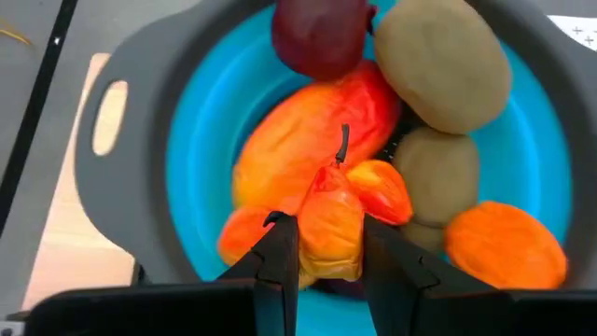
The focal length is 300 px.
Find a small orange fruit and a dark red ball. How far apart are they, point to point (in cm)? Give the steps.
Small orange fruit: at (332, 224), depth ≈ 9.1 cm
Dark red ball: at (321, 37), depth ≈ 13.7 cm
Gap across the image ≈ 7.7 cm
Depth gap = 13.7 − 9.1 = 4.6 cm
Straight-line distance = √(gap across the image² + depth gap²) = √(7.7² + 4.6²) = 9.0 cm
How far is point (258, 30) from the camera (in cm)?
15.8
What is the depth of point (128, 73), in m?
0.13
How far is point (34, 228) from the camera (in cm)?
34.1
